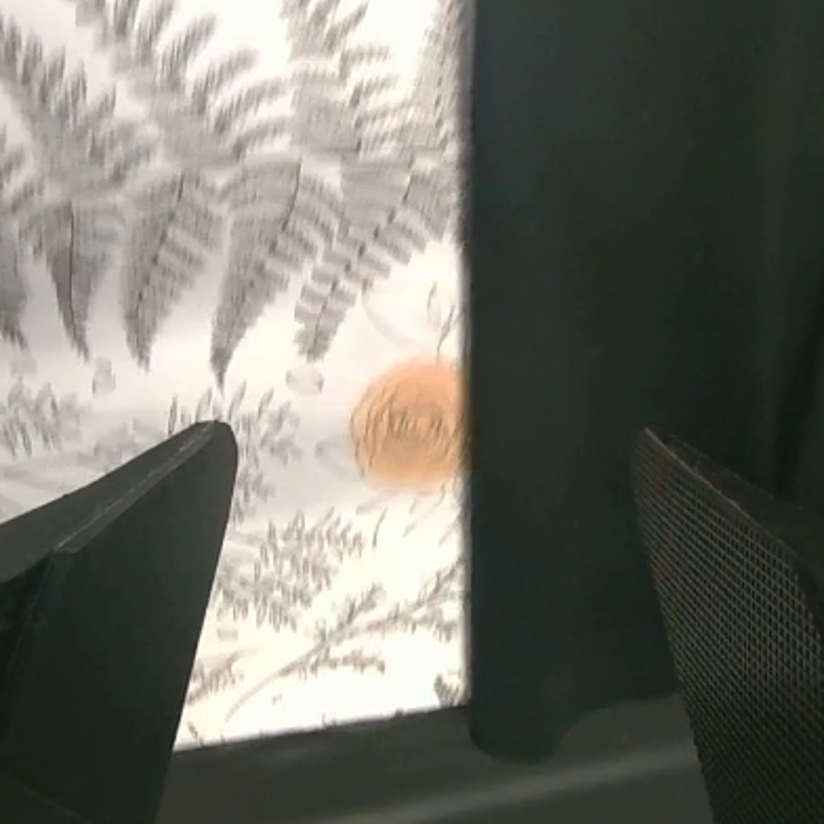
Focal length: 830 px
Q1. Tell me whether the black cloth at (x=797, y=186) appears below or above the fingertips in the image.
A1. The black cloth at (x=797, y=186) appears above the fingertips in the image.

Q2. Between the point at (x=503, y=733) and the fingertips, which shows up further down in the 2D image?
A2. The point at (x=503, y=733) is further down in the 2D image.

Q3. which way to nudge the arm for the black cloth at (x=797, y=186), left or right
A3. Should be right.

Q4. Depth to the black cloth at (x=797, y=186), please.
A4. 8.3 in.

